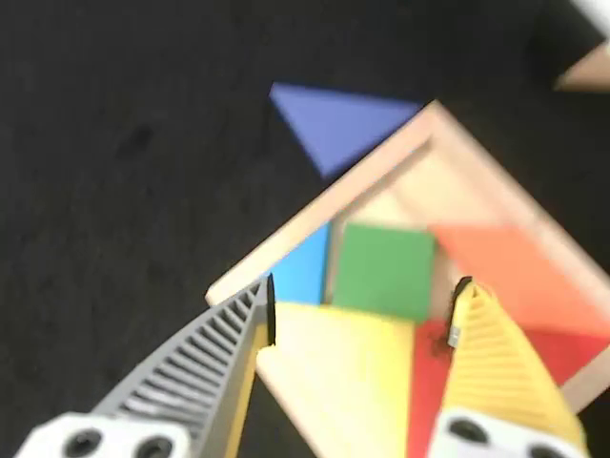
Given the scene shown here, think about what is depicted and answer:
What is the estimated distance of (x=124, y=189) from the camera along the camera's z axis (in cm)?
20.0

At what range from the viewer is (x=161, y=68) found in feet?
0.68

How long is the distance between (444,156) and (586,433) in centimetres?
11.3

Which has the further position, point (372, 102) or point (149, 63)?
point (149, 63)

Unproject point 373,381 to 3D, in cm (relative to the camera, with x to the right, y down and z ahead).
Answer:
(2.9, 6.0, 16.5)

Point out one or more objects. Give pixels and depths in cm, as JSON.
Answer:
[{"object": "purple triangle", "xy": [343, 124], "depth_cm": 18.0}]

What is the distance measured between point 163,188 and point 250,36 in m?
0.08

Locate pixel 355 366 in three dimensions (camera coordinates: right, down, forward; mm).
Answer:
(23, 55, 167)

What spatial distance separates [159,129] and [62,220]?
0.06 m

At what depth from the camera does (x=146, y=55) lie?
20.9cm

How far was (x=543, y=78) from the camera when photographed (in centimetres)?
17.6

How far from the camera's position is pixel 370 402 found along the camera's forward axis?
164mm

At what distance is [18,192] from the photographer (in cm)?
21.0

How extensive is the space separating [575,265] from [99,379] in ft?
0.64

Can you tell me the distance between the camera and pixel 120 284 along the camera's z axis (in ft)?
0.63

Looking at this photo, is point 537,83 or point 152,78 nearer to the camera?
point 537,83

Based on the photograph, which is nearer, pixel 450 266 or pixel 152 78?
pixel 450 266

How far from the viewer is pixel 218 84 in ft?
0.66
